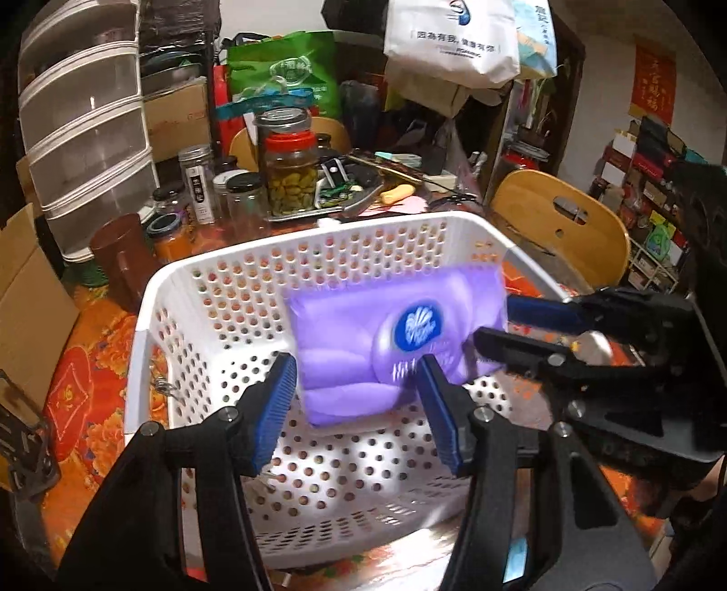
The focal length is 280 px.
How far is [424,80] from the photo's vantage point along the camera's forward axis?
0.60 m

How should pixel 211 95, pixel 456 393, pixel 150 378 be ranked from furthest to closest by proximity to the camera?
pixel 211 95 > pixel 150 378 > pixel 456 393

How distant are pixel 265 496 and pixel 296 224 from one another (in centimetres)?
40.6

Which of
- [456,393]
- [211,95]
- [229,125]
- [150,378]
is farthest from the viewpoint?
[229,125]

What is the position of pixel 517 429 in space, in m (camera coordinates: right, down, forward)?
(0.050, 0.044, 0.068)

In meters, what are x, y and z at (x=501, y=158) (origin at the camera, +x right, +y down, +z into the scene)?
(1.277, -1.131, 2.015)

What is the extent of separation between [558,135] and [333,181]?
3137 mm

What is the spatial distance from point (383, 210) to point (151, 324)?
1.398 feet

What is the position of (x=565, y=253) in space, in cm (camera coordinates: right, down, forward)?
(59.8, -9.8, 62.7)

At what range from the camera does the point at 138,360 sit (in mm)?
133

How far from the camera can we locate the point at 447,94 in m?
0.62

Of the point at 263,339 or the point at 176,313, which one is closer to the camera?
the point at 176,313

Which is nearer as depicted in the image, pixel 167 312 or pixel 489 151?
pixel 167 312

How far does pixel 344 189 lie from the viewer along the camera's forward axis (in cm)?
48.7

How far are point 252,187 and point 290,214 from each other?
9.2 cm

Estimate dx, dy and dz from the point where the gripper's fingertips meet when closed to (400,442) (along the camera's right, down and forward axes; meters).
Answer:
(0.042, 0.105, 0.095)

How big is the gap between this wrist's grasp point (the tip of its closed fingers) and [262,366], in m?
0.18

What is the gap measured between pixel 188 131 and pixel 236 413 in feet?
2.81

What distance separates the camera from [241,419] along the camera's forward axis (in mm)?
71

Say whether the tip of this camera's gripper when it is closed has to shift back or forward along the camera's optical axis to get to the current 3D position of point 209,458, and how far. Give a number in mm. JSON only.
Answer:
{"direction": "back", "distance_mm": 77}

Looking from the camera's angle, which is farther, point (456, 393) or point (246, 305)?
point (246, 305)

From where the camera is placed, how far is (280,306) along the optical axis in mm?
275

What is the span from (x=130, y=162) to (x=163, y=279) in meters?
0.30

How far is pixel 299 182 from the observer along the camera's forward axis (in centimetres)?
44.3

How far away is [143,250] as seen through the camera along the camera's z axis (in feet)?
1.00

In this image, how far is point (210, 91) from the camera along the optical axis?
61.9cm

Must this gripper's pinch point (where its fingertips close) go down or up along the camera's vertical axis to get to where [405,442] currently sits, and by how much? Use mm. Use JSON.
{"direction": "down", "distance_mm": 105}
